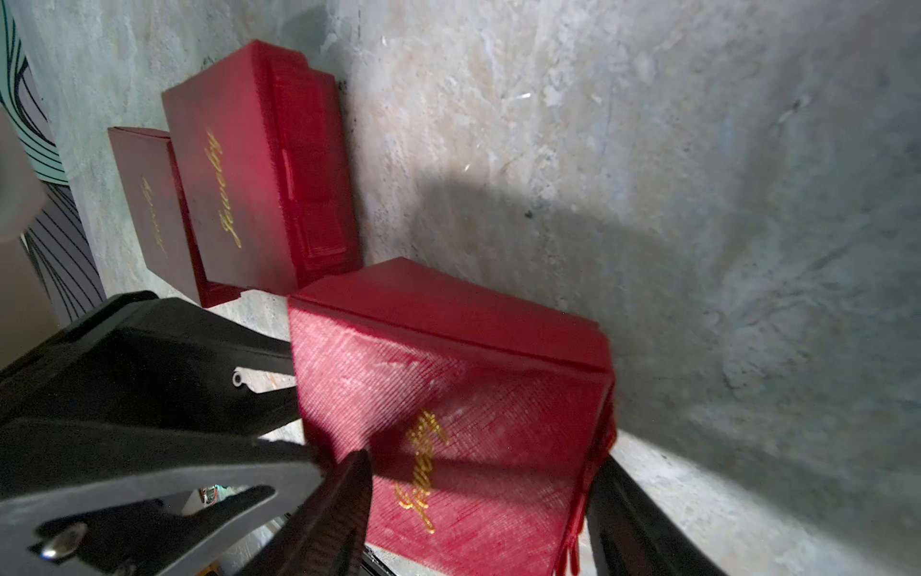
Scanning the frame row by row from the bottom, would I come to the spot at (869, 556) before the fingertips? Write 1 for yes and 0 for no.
1.
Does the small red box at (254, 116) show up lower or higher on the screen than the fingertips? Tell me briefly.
In the camera image, the small red box at (254, 116) appears higher than the fingertips.
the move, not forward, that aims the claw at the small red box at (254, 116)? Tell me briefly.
Go 3.1 inches to the left and 3.4 inches up.
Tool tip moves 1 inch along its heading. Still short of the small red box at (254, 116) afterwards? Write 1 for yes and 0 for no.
1
